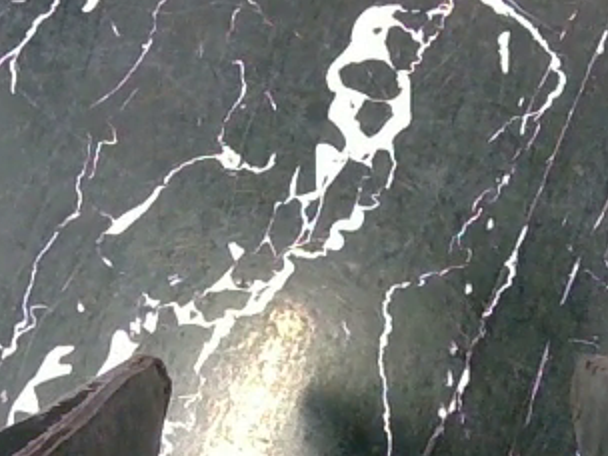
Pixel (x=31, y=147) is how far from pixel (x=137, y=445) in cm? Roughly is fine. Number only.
13
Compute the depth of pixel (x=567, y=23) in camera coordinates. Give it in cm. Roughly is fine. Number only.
20
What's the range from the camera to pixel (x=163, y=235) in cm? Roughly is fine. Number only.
22
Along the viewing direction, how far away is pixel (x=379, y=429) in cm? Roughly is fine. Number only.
19
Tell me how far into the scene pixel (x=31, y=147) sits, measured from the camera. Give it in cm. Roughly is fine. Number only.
23
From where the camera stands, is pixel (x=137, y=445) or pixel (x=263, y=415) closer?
pixel (x=137, y=445)
